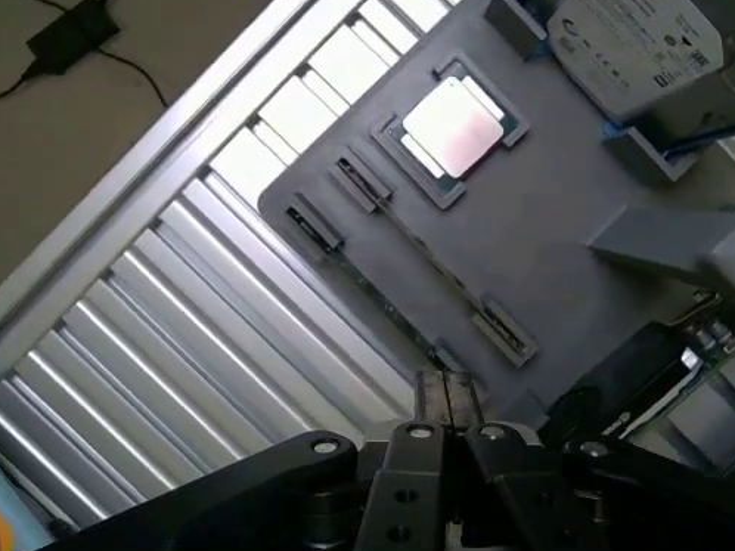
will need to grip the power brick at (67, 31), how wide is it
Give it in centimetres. I'd estimate 9.0 centimetres.
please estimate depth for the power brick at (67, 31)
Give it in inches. 45.6 inches from the camera.
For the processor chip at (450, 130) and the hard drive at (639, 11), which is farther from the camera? The processor chip is the more distant one.
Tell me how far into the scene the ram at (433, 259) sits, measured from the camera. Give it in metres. The camera is 0.314 metres from the ram at (433, 259).
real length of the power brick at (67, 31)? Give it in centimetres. close to 18.6 centimetres
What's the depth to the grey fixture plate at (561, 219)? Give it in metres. I'd say 0.316 metres.
